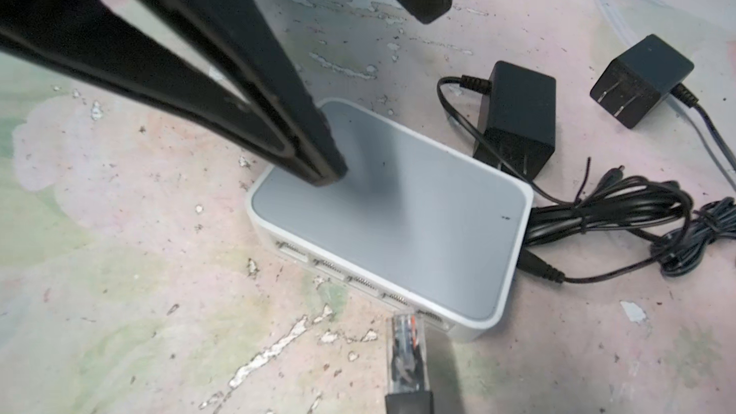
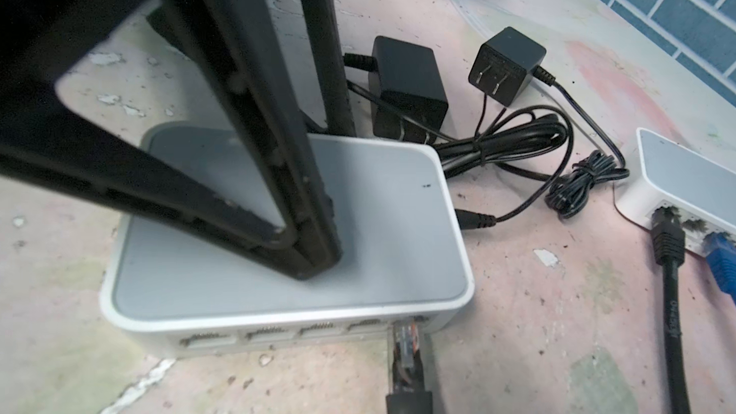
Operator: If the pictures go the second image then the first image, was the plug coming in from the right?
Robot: No.
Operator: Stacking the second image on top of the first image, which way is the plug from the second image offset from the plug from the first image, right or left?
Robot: Left.
